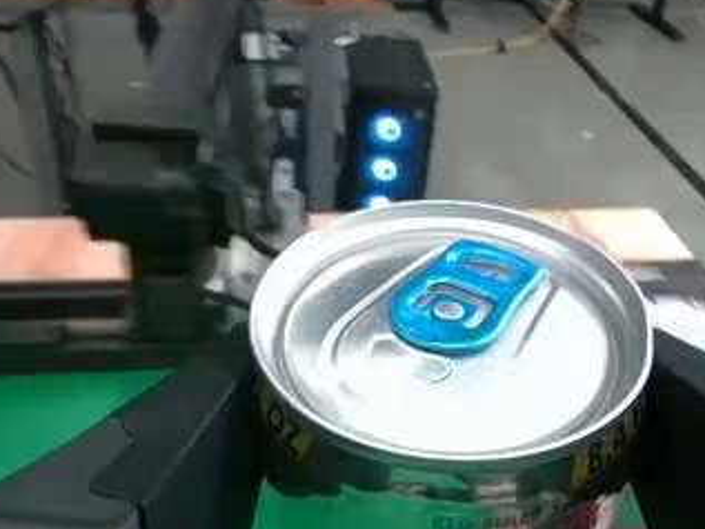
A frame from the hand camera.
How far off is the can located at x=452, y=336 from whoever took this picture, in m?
0.090 meters
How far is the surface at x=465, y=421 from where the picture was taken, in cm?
8.1 centimeters
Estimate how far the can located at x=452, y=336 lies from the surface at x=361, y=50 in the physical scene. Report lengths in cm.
197.4 centimeters
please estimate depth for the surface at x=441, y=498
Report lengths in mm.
77 millimeters
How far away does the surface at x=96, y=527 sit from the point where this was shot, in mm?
54 millimeters
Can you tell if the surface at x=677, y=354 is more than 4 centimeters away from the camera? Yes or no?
yes
